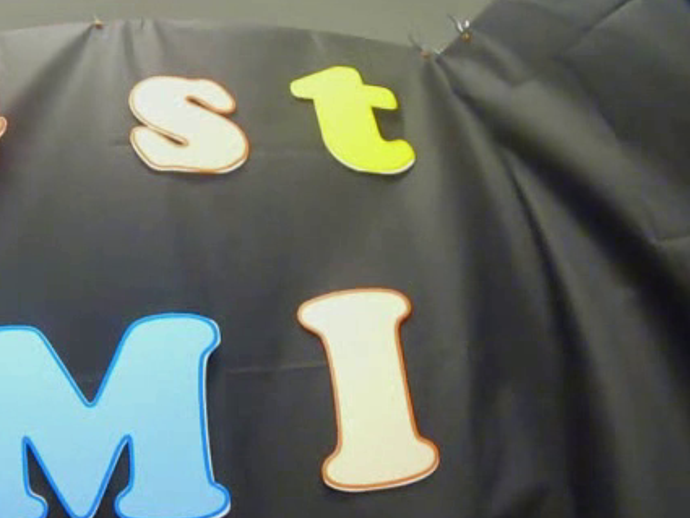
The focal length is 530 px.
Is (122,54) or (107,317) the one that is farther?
(122,54)

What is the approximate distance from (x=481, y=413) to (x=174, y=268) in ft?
1.611

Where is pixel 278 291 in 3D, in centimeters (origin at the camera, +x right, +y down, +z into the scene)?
(-9.0, 5.0, 69.2)

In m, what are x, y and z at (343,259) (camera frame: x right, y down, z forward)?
(-0.002, 0.000, 0.751)

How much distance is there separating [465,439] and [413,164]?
48.9cm

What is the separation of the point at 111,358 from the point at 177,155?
35.4 cm

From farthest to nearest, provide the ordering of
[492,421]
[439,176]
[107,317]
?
[439,176], [492,421], [107,317]

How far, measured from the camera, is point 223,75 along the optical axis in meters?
0.851

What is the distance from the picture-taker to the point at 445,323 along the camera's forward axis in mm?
768

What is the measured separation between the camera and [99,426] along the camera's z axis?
528mm

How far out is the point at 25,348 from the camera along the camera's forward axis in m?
0.531

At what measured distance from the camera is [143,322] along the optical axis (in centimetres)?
60.3

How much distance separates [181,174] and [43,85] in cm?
29.4

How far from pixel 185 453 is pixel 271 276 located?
0.935 ft

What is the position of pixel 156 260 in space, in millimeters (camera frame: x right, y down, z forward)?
(-242, 1, 645)

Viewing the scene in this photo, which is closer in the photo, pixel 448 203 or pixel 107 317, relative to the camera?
pixel 107 317

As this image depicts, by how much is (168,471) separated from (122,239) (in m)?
0.345

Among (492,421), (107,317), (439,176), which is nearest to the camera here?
(107,317)

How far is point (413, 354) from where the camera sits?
724 mm

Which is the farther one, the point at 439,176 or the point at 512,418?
the point at 439,176

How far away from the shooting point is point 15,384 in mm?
508

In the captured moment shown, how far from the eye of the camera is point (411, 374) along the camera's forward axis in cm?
71.0

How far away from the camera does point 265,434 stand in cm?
60.3
